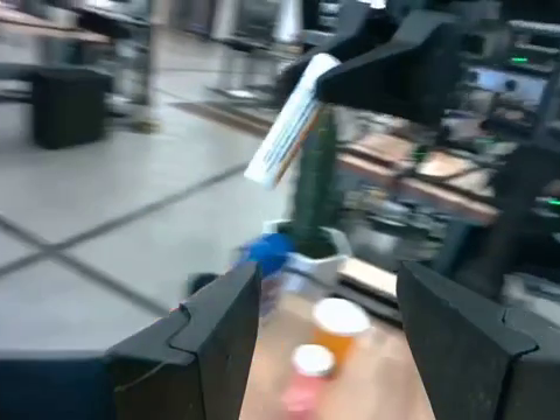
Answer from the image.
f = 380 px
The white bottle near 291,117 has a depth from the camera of 185 mm.
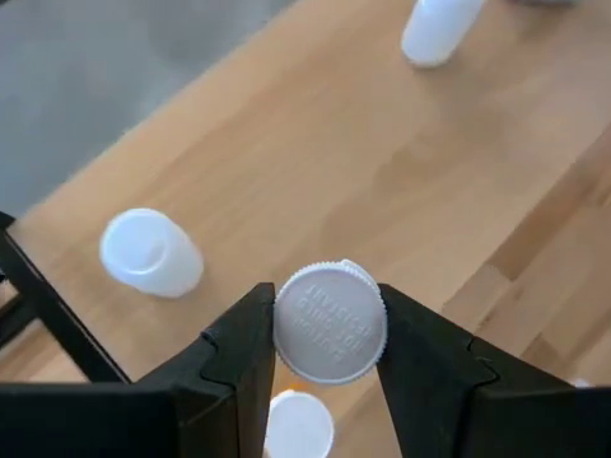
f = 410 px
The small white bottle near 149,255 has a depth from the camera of 162 mm.
